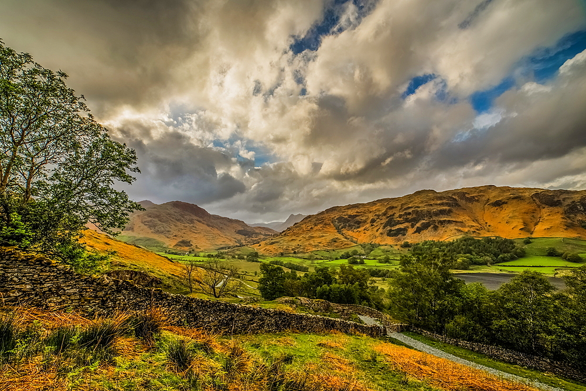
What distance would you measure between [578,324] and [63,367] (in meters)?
41.5

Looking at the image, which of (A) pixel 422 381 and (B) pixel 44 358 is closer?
(B) pixel 44 358

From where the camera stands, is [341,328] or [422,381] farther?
[341,328]

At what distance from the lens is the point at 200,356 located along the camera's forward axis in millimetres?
6242

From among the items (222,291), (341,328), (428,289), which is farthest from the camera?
(222,291)

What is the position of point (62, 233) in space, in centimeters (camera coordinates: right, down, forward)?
(-1385, 226, 1306)

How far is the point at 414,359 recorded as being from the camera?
12.9m

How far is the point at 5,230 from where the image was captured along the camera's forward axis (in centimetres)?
921

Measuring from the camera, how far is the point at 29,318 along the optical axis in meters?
5.80

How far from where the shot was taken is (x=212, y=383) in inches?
193

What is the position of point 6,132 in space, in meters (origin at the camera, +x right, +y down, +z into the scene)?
(-16.39, -3.59, 12.42)

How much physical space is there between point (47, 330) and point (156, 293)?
4130mm

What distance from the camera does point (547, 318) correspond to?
25.5 m

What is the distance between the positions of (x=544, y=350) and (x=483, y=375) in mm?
23946

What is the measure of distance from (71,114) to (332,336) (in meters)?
24.1

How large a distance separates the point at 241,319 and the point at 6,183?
16.4 m

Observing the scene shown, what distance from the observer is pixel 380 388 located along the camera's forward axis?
26.7ft

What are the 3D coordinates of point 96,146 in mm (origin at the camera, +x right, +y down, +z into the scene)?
(-13400, -3355, 14789)

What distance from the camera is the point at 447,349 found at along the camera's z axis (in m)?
26.5

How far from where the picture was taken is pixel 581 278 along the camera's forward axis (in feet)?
82.7

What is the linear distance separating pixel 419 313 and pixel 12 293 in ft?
158

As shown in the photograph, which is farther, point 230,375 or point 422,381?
point 422,381

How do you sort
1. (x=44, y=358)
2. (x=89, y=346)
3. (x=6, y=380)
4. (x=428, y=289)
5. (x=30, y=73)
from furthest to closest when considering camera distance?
(x=428, y=289) → (x=30, y=73) → (x=89, y=346) → (x=44, y=358) → (x=6, y=380)
